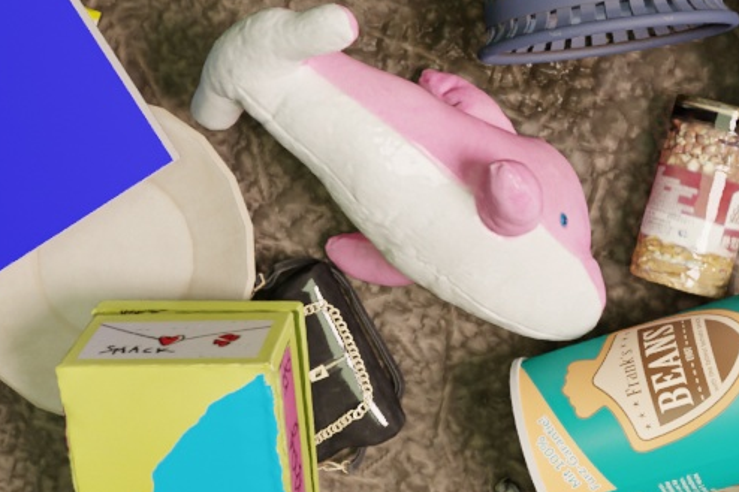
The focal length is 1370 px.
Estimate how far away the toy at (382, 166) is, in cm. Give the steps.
Edges: (207, 57), (606, 296)
Real span ~ 25.6 cm
Apparent span = sqrt((606 - 207)**2 + (296 - 57)**2) = 465 px
Depth = focal length * real span / apparent span = 1370 * 25.6 / 465 = 75.4 cm
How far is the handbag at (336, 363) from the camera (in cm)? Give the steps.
Edges: (282, 261), (360, 461)
Real span ~ 12.5 cm
Apparent span = sqrt((360 - 282)**2 + (461 - 261)**2) = 215 px
Depth = focal length * real span / apparent span = 1370 * 12.5 / 215 = 79.7 cm
